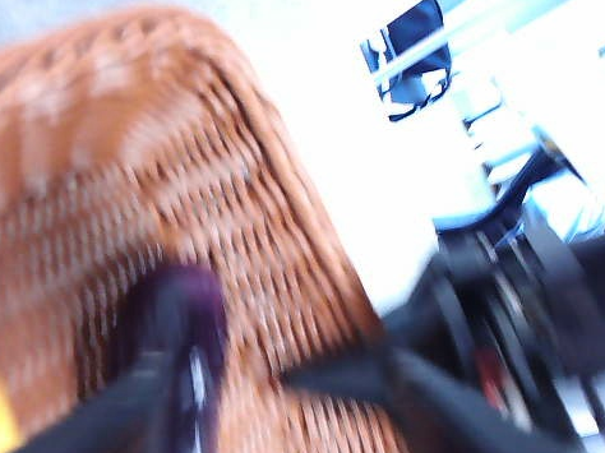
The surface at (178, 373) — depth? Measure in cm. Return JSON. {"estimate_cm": 19.3}
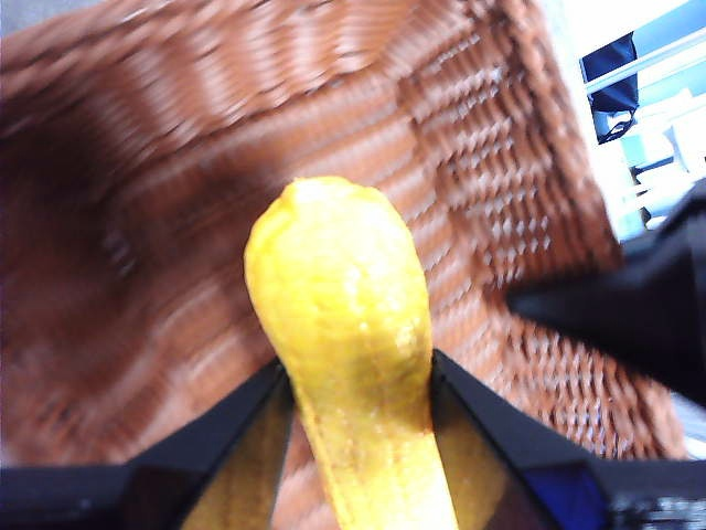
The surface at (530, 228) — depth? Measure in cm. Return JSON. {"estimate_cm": 21.4}
